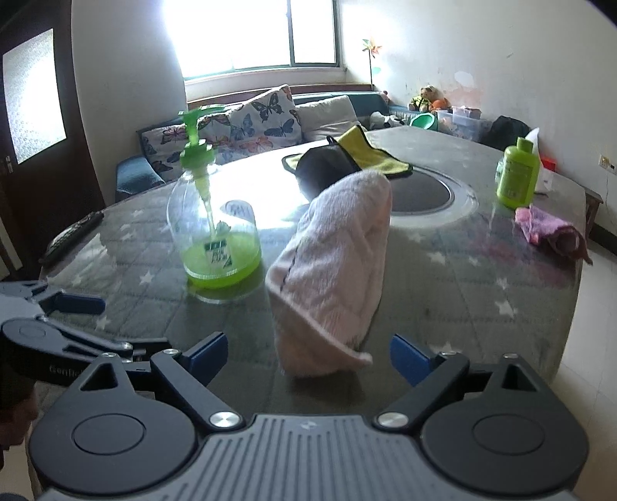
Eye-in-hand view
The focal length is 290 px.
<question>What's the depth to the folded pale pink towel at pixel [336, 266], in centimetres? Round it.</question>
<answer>22 cm.</answer>
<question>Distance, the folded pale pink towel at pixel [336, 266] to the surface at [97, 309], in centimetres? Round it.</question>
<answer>Around 24 cm.</answer>
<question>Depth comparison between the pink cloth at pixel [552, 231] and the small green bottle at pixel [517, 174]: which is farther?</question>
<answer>The small green bottle is the more distant one.</answer>
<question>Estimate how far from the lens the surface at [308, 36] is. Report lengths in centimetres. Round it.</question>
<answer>That's 254 cm.</answer>
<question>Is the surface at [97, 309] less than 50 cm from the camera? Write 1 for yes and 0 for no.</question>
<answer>1</answer>
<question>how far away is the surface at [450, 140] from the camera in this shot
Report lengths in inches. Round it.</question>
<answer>31 in from the camera.</answer>
